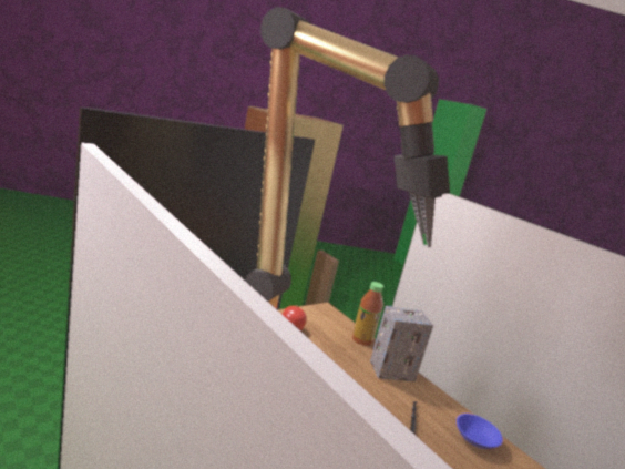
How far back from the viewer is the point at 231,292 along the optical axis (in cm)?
38.9

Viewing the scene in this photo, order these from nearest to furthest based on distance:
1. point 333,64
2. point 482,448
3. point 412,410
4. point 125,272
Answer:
point 125,272 → point 333,64 → point 482,448 → point 412,410

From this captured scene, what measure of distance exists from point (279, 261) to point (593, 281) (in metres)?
0.767

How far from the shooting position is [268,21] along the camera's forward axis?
2.828 feet

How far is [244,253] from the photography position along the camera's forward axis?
1411mm

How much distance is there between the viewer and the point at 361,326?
116.5 centimetres

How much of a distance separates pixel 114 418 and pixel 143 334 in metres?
0.205

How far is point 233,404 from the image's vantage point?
15.38 inches

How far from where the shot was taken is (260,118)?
2.083 m

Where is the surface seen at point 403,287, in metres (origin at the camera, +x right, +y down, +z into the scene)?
(0.315, 0.183, 1.571)

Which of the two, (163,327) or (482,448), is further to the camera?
(482,448)

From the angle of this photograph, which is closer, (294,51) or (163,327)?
(163,327)

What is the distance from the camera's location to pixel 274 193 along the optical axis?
0.942 m

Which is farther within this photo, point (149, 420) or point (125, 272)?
point (125, 272)

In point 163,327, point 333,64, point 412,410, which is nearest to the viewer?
point 163,327

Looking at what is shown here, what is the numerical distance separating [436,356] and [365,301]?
47.3cm

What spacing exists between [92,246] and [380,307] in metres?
0.691

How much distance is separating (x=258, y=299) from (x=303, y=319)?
2.547 feet

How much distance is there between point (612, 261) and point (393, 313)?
1.759 feet

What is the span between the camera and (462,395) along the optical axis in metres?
1.404

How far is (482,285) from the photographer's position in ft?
4.403

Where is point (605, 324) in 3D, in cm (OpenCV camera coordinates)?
(69.9, 21.4, 109.8)

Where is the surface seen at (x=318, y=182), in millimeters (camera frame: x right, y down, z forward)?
(30, -269, 2325)
